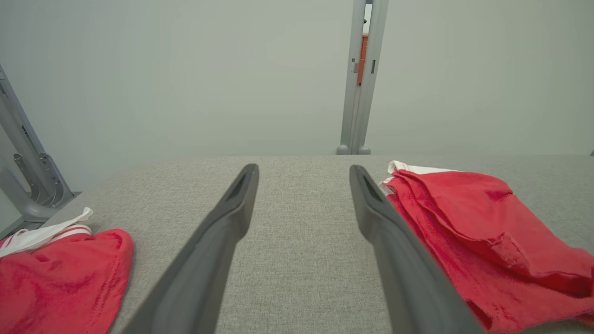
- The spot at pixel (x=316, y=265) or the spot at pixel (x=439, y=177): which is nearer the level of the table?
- The spot at pixel (x=316, y=265)
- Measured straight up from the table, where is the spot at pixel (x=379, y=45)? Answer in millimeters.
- 152 mm
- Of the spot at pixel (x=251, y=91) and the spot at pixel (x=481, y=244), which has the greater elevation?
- The spot at pixel (x=481, y=244)
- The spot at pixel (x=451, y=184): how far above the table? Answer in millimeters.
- 46 mm
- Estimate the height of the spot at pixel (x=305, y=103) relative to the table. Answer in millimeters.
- 0 mm
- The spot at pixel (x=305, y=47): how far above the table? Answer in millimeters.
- 151 mm
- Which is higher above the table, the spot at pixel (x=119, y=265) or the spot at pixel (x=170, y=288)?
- The spot at pixel (x=170, y=288)
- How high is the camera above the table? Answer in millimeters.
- 197 mm
